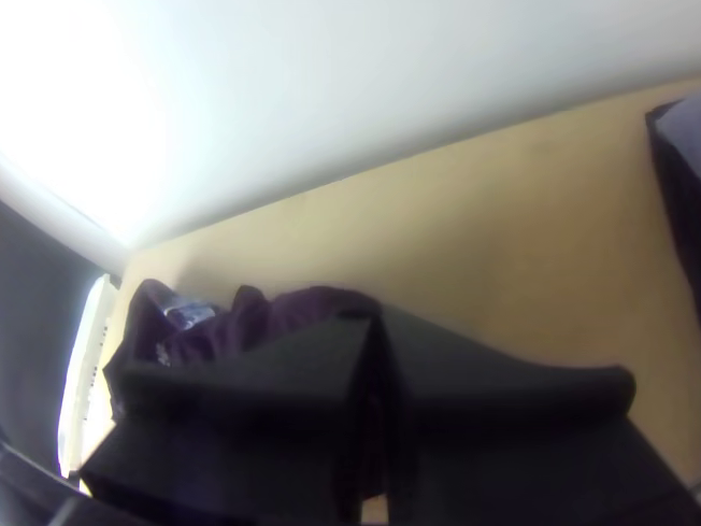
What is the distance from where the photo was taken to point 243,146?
0.575 metres

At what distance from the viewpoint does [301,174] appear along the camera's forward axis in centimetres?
61.9

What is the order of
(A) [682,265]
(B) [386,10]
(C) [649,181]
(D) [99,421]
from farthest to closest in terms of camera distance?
(D) [99,421] → (B) [386,10] → (C) [649,181] → (A) [682,265]

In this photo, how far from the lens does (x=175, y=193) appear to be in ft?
2.442

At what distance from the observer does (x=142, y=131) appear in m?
0.572

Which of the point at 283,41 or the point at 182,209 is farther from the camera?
the point at 182,209

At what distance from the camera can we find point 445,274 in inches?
12.06

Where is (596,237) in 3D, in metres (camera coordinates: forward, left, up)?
(0.237, -0.187, 0.015)

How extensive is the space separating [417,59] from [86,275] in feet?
5.625

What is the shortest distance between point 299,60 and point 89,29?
35.0 cm

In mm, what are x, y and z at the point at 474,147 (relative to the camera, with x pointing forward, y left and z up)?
(345, -125, 115)

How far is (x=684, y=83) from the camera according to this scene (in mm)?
215

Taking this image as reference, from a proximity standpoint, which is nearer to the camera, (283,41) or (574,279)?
(574,279)

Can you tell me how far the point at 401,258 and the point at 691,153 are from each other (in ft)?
0.869

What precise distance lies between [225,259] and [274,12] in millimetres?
344

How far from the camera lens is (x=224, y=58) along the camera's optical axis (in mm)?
417

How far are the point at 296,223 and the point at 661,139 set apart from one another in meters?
0.406

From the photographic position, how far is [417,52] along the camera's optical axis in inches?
14.77

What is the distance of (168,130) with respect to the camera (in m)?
0.563

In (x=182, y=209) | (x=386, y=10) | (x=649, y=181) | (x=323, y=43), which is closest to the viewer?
(x=649, y=181)

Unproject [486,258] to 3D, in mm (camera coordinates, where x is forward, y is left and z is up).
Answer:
(289, -111, 2)

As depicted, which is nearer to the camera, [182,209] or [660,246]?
[660,246]

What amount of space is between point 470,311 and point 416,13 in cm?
31.4
